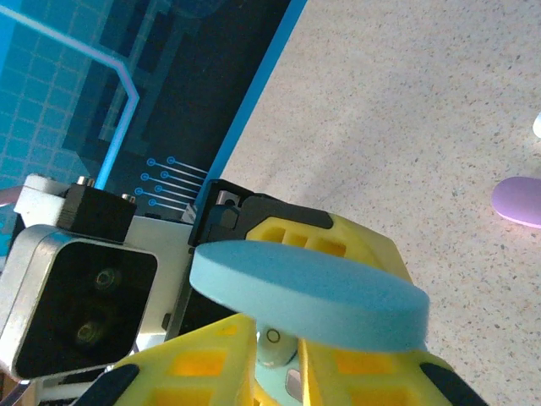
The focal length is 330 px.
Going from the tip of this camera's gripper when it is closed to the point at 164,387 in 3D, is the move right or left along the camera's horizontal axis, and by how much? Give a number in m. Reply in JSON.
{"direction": "left", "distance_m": 0.020}

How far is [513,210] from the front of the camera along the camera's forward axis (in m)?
0.294

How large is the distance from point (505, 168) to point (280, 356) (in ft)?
1.112

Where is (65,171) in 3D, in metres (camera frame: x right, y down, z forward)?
(-0.405, -0.069, 0.645)

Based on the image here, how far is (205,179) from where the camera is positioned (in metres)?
0.809

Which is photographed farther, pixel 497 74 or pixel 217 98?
pixel 217 98

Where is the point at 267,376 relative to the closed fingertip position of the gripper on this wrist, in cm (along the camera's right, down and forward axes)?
(-0.3, 2.0, 1.2)

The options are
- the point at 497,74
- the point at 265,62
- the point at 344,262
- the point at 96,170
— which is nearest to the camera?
the point at 344,262

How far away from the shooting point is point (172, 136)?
721 millimetres

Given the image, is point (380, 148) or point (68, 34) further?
point (68, 34)

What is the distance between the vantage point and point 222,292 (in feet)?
0.229

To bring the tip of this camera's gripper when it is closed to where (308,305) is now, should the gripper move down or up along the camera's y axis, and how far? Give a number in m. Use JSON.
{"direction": "up", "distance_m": 0.017}

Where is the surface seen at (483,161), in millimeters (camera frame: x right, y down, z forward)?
(223, -47, 345)

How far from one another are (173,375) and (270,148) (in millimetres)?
579

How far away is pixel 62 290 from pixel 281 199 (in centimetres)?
48.1

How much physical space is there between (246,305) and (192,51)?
0.699m

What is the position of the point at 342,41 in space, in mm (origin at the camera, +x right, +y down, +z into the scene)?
(118, -275, 548)

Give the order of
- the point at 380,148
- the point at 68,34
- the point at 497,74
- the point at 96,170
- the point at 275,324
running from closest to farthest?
the point at 275,324, the point at 497,74, the point at 380,148, the point at 68,34, the point at 96,170

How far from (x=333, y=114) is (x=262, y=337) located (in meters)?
0.474

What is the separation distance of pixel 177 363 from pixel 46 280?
50 millimetres

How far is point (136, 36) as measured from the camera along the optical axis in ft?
1.974

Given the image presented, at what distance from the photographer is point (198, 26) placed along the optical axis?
0.646 m

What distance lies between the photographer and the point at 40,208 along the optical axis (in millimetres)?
117

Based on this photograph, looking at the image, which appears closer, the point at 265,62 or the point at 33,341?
the point at 33,341

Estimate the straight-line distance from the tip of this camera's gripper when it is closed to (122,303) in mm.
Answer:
57

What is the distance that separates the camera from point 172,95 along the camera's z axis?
2.237 ft

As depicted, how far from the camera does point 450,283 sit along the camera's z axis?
0.342 m
